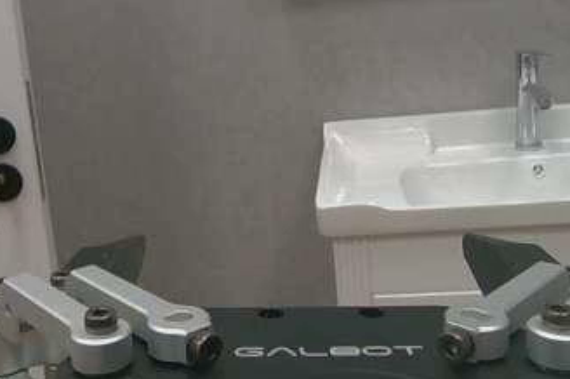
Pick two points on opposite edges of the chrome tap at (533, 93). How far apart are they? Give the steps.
True span ~ 18.8 cm
Edges: (533, 148), (534, 51)
Span in pixels = sqrt((534 - 533)**2 + (148 - 51)**2) = 97 px
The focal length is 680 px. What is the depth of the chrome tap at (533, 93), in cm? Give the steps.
Depth = focal length * true span / span in pixels = 680 * 18.8 / 97 = 131.8 cm
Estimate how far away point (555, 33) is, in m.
1.327
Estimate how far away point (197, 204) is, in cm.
145.9
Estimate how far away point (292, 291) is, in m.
1.466
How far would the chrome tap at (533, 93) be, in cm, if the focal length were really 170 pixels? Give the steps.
Depth = focal length * true span / span in pixels = 170 * 18.8 / 97 = 32.9 cm
